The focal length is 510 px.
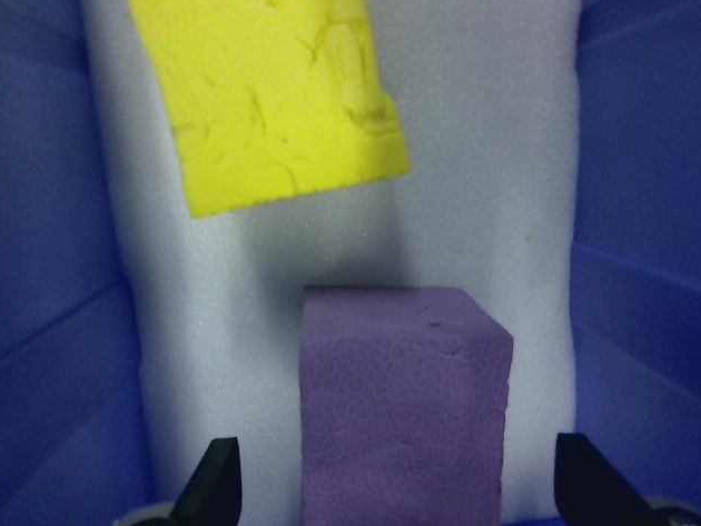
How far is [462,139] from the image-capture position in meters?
0.185

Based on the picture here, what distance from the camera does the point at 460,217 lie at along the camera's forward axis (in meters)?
0.190

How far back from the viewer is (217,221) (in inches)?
7.18

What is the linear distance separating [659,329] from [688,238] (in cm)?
3.0

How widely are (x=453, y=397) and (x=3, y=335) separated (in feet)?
0.375

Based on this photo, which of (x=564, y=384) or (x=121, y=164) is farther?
(x=564, y=384)

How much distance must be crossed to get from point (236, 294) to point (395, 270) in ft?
0.193

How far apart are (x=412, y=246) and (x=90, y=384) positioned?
0.116m

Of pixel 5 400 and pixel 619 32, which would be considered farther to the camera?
pixel 619 32

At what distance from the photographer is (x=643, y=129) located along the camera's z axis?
0.517ft

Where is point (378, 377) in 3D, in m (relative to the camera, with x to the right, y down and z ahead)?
(0.008, 0.032, 0.142)

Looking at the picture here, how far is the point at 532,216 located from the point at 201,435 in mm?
149

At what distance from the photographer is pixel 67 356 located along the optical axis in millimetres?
147

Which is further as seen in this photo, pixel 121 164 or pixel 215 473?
pixel 121 164

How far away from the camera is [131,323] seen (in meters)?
0.187

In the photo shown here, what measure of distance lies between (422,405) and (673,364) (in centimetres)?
7.7

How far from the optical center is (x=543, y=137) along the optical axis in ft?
0.615

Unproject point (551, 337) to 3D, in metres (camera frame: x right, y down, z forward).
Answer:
(0.078, 0.029, 0.200)

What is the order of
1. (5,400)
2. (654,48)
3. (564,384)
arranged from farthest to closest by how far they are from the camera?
(564,384) > (654,48) > (5,400)

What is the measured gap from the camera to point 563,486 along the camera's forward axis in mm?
134

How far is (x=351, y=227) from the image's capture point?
18.6 cm

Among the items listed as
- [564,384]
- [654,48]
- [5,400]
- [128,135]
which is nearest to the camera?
[5,400]

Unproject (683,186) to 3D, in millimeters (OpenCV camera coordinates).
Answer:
(94, -22, 144)
